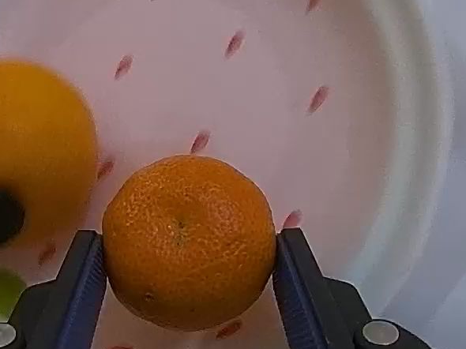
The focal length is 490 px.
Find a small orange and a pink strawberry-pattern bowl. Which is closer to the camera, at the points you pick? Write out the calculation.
Small orange: pixel (189, 227), depth ≈ 10.5 cm
Pink strawberry-pattern bowl: pixel (223, 13), depth ≈ 17.1 cm
Depths: 10.5 < 17.1
Answer: small orange
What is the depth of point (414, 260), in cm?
11.0
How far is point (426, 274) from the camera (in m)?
0.122
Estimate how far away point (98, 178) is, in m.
0.176
